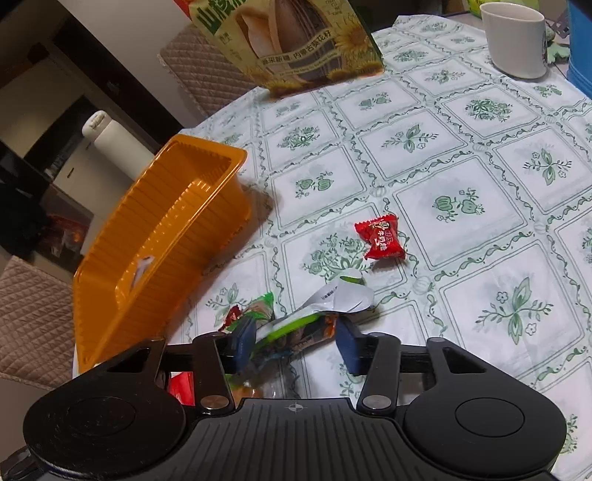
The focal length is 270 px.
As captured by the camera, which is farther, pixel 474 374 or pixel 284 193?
pixel 284 193

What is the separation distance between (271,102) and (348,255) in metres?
0.311

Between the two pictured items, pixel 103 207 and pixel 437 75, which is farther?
pixel 103 207

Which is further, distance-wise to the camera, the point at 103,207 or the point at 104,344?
the point at 103,207

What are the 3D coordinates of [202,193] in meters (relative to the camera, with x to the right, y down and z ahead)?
(-0.122, -0.082, 0.342)

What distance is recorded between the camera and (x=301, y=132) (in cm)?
30.4

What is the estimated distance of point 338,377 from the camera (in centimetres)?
16.2

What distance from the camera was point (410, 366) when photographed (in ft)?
0.270

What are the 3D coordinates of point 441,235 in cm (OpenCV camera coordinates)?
(10.0, -1.4, 17.1)

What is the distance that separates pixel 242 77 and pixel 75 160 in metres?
1.872

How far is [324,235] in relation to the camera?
21.9cm

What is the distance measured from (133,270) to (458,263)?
389 millimetres

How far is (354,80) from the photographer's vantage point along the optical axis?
1.031 ft

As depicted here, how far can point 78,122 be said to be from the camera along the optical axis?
183.9 cm

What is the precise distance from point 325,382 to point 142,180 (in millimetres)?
342

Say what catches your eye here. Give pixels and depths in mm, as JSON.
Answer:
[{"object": "green-edged wrapper", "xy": [296, 326], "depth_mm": 160}]

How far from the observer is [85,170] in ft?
5.878

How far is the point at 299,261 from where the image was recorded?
219 millimetres
